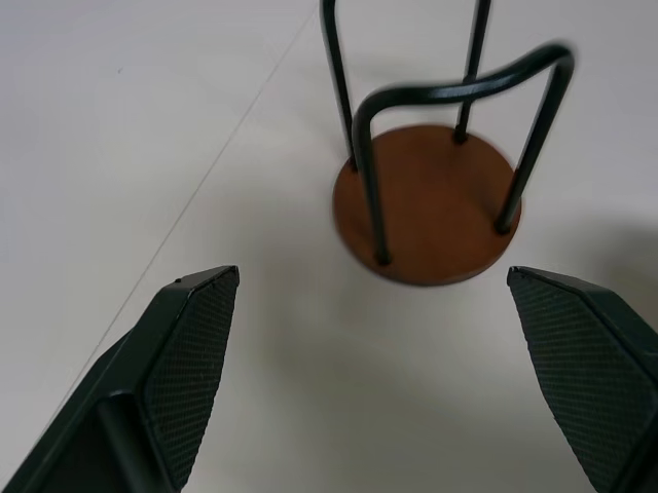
### distance camera point [264, 110]
In meters, please.
0.296 m

### camera to point [239, 141] distance pls
In meters, please.
0.291 m

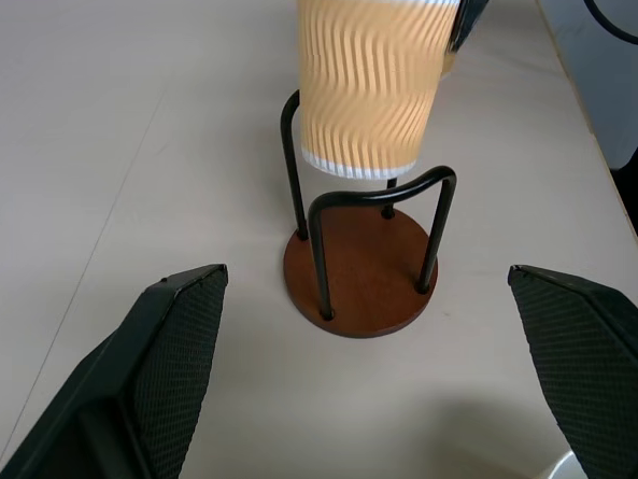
### distance camera point [383, 254]
In meters, please.
0.284 m

### camera to point [286, 276] distance pls
In meters, please.
0.278 m

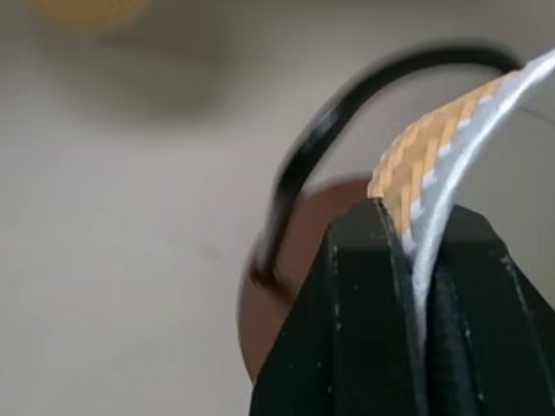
### distance camera point [132, 299]
In meters, please.
0.263 m

### camera to point [8, 347] distance pls
In meters, please.
0.256 m

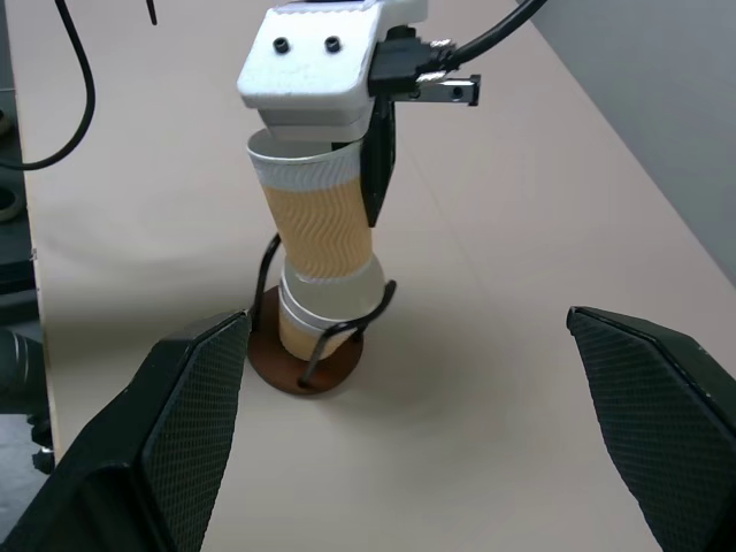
### distance camera point [366, 166]
In meters, please.
0.235 m

### camera to point [690, 507] distance pls
In meters, please.
0.066 m

